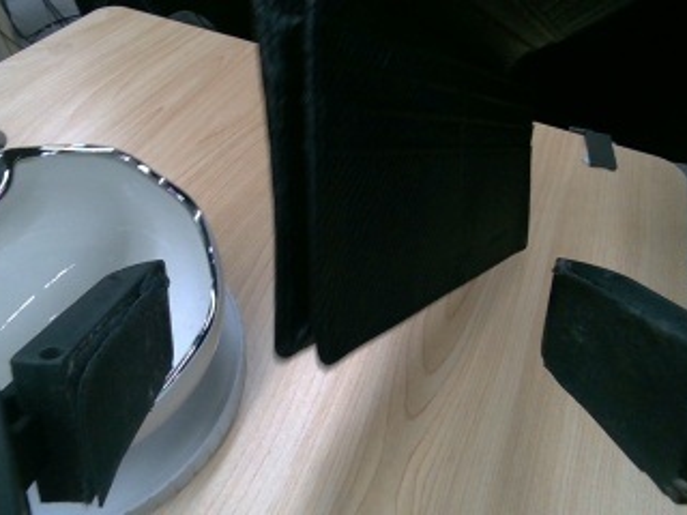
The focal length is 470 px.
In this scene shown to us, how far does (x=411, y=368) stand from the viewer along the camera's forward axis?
0.856 ft

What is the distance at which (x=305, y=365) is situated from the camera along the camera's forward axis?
0.26m

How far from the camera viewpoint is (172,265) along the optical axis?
230 millimetres

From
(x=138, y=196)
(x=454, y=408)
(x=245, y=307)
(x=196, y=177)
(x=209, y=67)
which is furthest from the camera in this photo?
(x=209, y=67)

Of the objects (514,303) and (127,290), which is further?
(514,303)

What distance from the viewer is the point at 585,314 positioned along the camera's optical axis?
8.6 cm

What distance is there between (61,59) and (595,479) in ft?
1.74

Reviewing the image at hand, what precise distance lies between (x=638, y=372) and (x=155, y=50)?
1.608ft

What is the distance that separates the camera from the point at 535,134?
0.41m

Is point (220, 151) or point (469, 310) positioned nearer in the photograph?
point (469, 310)

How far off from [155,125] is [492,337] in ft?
0.99

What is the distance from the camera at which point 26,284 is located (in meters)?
0.22

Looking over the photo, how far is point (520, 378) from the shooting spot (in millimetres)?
263

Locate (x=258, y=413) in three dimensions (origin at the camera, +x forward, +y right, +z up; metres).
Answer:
(0.236, -0.044, -0.080)

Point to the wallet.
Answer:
[408,192]

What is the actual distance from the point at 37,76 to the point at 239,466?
400 mm

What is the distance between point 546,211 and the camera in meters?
0.35

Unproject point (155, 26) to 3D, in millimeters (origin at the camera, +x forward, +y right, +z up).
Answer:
(475, -198, 244)
